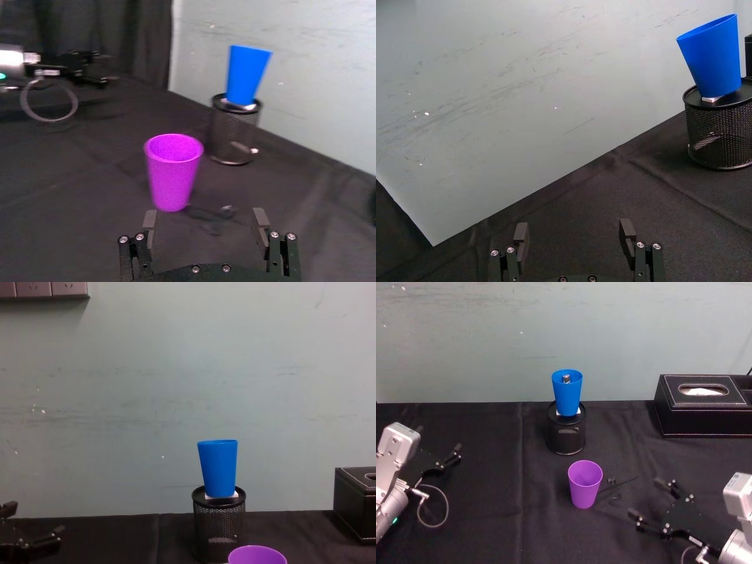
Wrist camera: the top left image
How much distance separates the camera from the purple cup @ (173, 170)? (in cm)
24.4cm
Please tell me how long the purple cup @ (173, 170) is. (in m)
0.097m
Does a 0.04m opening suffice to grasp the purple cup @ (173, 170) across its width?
No
